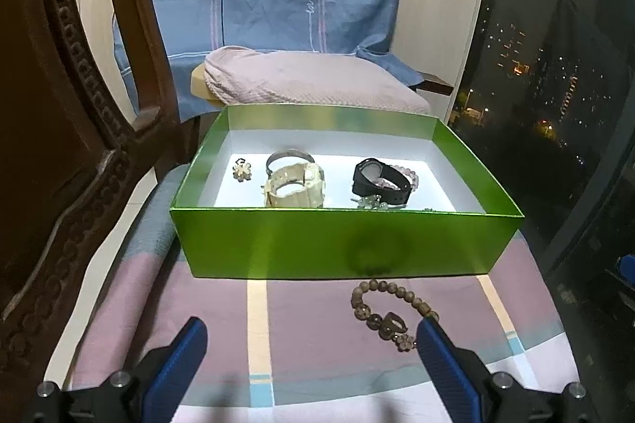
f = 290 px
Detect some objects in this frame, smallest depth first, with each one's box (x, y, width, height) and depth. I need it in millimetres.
1. small flower charm: [393, 333, 23, 19]; 197 mm
2. green box: [170, 104, 353, 175]; 201 mm
3. brown bead bracelet: [351, 279, 88, 73]; 204 mm
4. beige bracelet: [263, 163, 62, 45]; 270 mm
5. black wristwatch: [352, 158, 60, 48]; 318 mm
6. small flower charm: [232, 158, 20, 25]; 319 mm
7. pink folded blanket: [205, 46, 225, 68]; 375 mm

